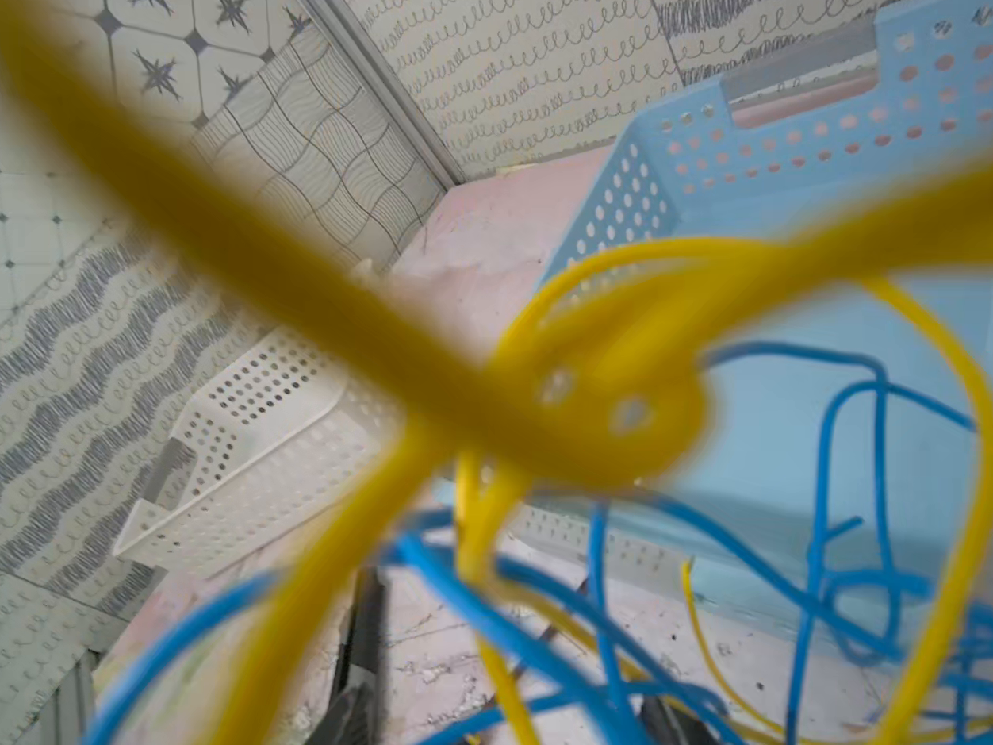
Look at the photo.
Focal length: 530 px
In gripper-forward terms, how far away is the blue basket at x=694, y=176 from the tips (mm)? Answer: 345 millimeters.
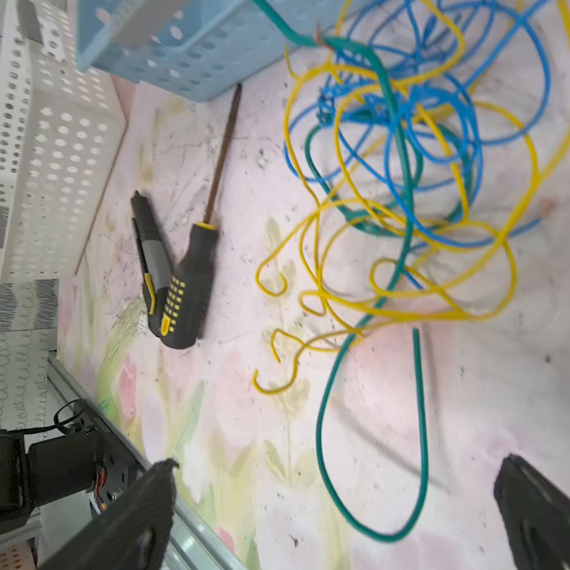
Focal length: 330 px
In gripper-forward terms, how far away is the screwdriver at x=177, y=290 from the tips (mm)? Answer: 157 millimeters.
